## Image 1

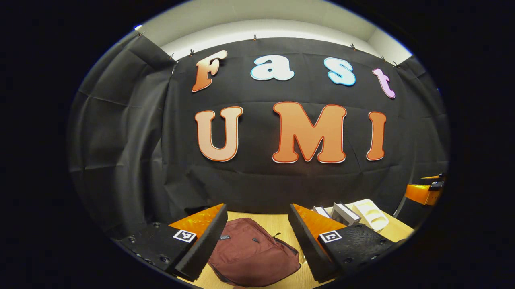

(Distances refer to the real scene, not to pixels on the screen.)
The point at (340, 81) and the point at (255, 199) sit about 88 centimeters from each other.
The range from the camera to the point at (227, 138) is 62 centimeters.
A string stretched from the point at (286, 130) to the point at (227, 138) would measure 28 centimeters.
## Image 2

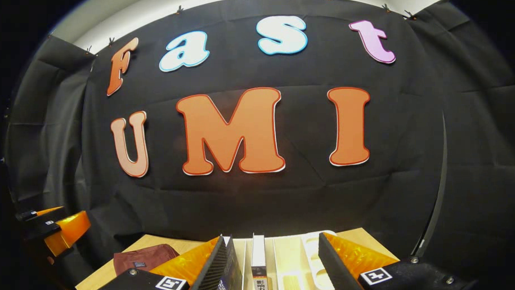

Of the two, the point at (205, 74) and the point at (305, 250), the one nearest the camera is the point at (305, 250).
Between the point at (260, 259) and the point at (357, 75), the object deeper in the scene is the point at (357, 75).
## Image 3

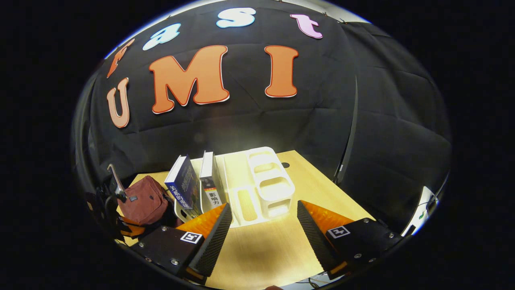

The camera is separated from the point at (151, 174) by 58 centimeters.
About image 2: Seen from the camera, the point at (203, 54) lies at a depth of 57 centimeters.
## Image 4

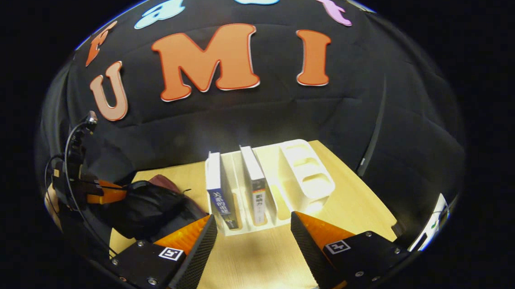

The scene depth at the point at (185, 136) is 56 centimeters.
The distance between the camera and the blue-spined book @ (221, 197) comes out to 29 centimeters.
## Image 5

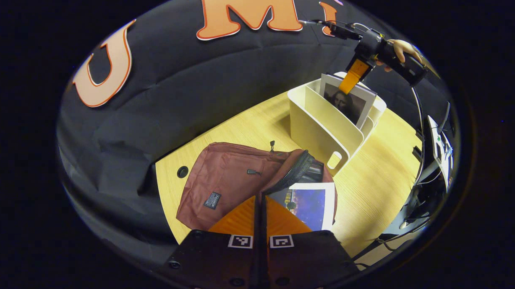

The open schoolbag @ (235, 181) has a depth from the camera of 32 centimeters.
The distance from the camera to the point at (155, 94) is 27 centimeters.
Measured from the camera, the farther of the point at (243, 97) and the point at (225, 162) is the point at (243, 97).
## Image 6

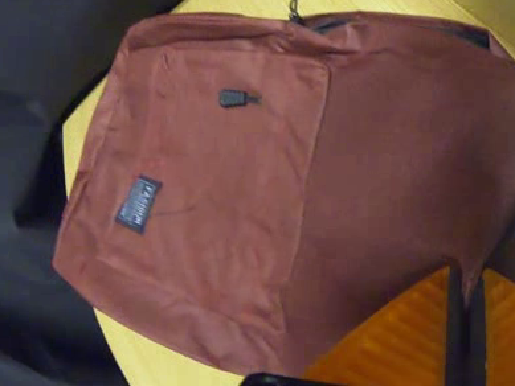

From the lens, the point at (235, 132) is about 31 centimeters away.
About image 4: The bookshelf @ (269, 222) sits 39 centimeters from the camera.
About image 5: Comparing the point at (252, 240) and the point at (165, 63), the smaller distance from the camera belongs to the point at (252, 240).
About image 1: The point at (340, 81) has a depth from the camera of 50 centimeters.
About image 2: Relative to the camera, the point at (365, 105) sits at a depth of 55 centimeters.
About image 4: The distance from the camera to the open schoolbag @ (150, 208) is 25 centimeters.
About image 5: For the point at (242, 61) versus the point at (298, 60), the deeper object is the point at (298, 60).
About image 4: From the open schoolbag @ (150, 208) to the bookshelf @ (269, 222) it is 35 centimeters.
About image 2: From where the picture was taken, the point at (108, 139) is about 58 centimeters away.
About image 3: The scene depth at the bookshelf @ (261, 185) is 36 centimeters.
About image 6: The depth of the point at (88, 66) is 57 centimeters.
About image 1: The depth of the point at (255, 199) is 66 centimeters.
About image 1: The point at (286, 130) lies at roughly 57 centimeters from the camera.
